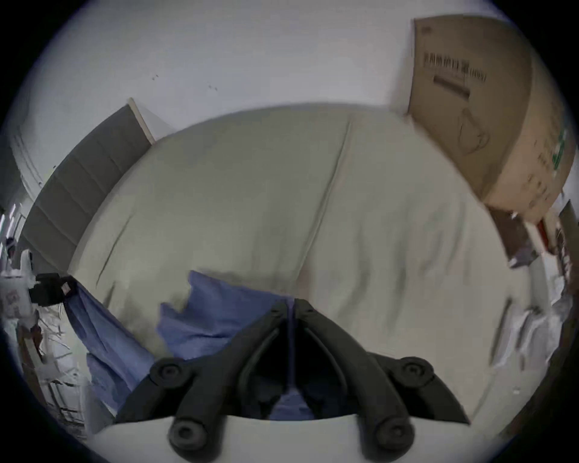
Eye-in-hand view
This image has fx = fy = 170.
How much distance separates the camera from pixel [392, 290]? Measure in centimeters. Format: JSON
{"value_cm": 18.4}

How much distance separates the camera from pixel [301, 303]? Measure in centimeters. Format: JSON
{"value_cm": 10.0}

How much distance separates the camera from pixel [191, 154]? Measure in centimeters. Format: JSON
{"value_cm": 47.1}

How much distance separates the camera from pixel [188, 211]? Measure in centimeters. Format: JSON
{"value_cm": 31.0}

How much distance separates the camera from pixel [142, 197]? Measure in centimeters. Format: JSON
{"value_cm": 38.8}

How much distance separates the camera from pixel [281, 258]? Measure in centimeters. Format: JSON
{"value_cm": 22.9}

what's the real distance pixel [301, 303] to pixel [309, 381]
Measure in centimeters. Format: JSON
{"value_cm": 4.7}

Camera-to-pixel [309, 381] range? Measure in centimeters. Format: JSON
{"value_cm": 6.7}

